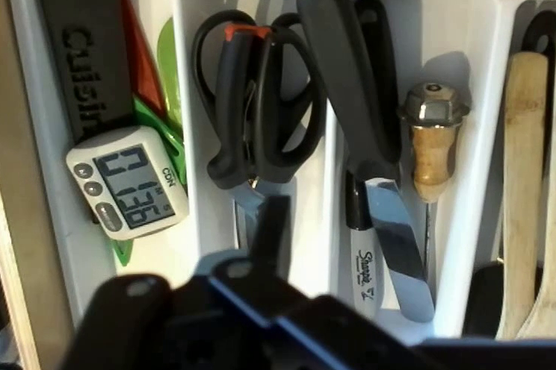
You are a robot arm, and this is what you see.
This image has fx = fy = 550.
the knife at (334, 73) z distance from camera (centimetres) ... 30.2
width of the timer at (128, 180) in scene (centimetres) ... 6.4
dist the knife at (334, 73) to the wood-handled pick at (434, 148) (centimetres) ... 9.0
